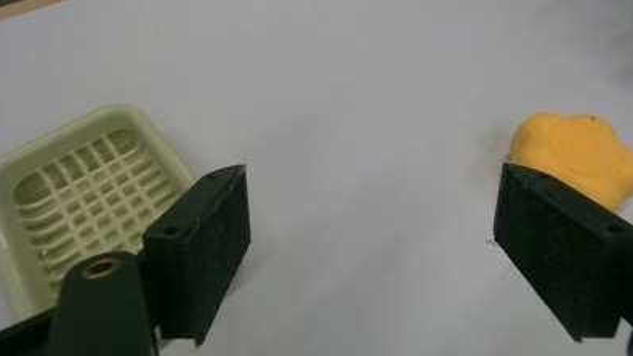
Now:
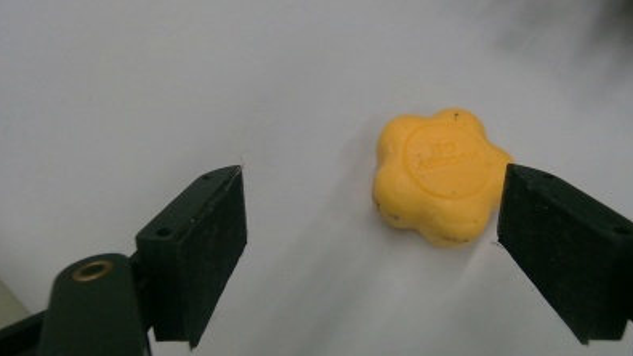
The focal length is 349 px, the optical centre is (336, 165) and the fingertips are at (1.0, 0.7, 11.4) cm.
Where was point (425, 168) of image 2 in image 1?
[567, 152]
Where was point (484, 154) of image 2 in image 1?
[618, 150]
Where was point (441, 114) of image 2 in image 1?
[578, 116]
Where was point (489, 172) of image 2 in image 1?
[623, 164]
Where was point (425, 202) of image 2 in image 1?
[568, 177]
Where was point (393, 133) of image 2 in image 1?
[536, 124]
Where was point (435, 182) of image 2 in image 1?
[576, 163]
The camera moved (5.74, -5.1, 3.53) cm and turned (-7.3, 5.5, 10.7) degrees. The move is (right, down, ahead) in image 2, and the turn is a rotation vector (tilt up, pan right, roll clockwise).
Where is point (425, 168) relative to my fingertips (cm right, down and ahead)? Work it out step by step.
Same point in image 1: (567, 152)
Lens distortion: small
Corrected for the turn = (567, 152) rotated by (7.3, -5.5, -10.7) degrees = (516, 71)
Disparity in y = 71 - 168 = -97 px
Pixels from centre = 71 - 165 = -94 px
Depth = (focal length * move down - pixels from centre * move ahead) / disparity = (349 * (-5.1) - (-94) * 3.53) / (-97) = (-1779.9 - (-331.82)) / (-97) = -1448.08 / (-97) = 14.9 cm
Right of the camera = (x - centre x) * depth / focal length = (425 - 336) * 14.9 / 349 = 3.8 cm
Down from the camera = (y - centre y) * depth / focal length = (168 - 165) * 14.9 / 349 = 0.1 cm
Offset = (right, down, depth) - fingertips = (3.8, 0.1, 14.9) - (1.0, 0.7, 11.4) = (2.8, -0.6, 3.5) cm
Between the fingers? no
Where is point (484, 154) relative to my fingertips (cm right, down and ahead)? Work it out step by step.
Same point in image 1: (618, 150)
Lens distortion: small
Corrected for the turn = (618, 150) rotated by (7.3, -5.5, -10.7) degrees = (561, 61)
Disparity in y = 61 - 154 = -93 px
Pixels from centre = 61 - 165 = -104 px
Depth = (focal length * move down - pixels from centre * move ahead) / disparity = (349 * (-5.1) - (-104) * 3.53) / (-93) = (-1779.9 - (-367.12)) / (-93) = -1412.78 / (-93) = 15.2 cm
Right of the camera = (x - centre x) * depth / focal length = (484 - 336) * 15.2 / 349 = 6.4 cm
Down from the camera = (y - centre y) * depth / focal length = (154 - 165) * 15.2 / 349 = -0.5 cm
Offset = (right, down, depth) - fingertips = (6.4, -0.5, 15.2) - (1.0, 0.7, 11.4) = (5.4, -1.2, 3.8) cm
Between the fingers? no
